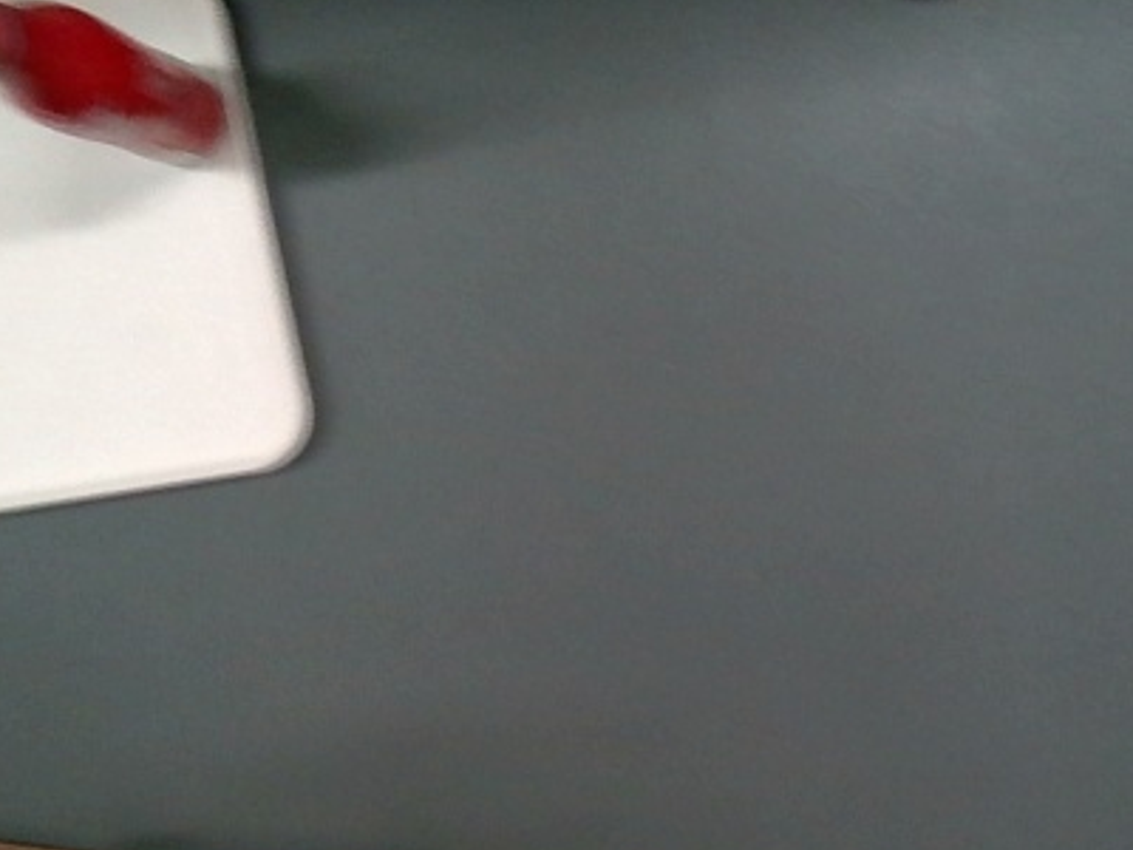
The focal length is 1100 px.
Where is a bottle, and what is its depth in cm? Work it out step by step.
Position in the image: (92, 83)
Edge pixels: (29, 115), (83, 16)
Size in the image = sqrt((83 - 29)**2 + (115 - 16)**2) = 113 px
True size ~ 5.0 cm
Depth = focal length * true size / size in the image = 1100 * 5.0 / 113 = 48.7 cm
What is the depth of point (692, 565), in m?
0.61
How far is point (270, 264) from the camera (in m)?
0.59
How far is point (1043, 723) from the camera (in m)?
0.63
